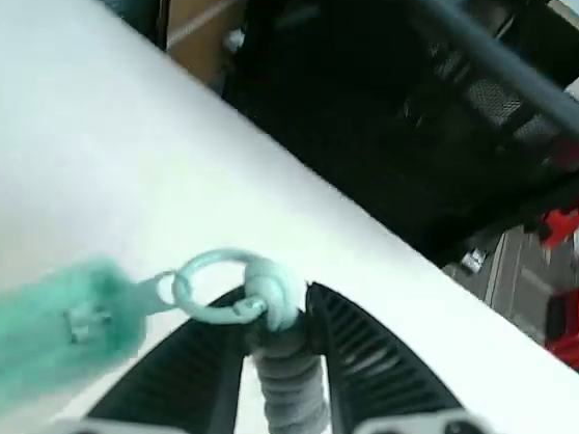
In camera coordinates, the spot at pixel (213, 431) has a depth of 8 cm.
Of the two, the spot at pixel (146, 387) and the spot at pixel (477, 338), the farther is the spot at pixel (477, 338).
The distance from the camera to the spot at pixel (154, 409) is 9 cm.
